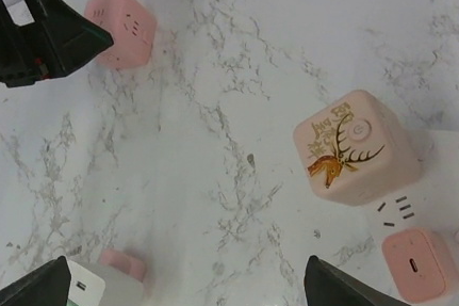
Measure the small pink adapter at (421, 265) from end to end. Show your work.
Actual span ≈ 4.2 cm
Edge pixels: (407, 229), (435, 299)
Span in pixels = sqrt((435 - 407)^2 + (299 - 229)^2) = 75 px
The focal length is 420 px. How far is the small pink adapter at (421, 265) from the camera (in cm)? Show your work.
Distance = focal length * actual span / span in pixels = 420 * 4.2 / 75 = 23.5 cm
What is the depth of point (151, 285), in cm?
42.9
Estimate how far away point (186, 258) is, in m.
0.41
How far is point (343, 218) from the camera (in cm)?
34.2
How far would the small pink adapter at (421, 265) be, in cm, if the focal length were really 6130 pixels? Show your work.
Distance = focal length * actual span / span in pixels = 6130 * 4.2 / 75 = 343.3 cm
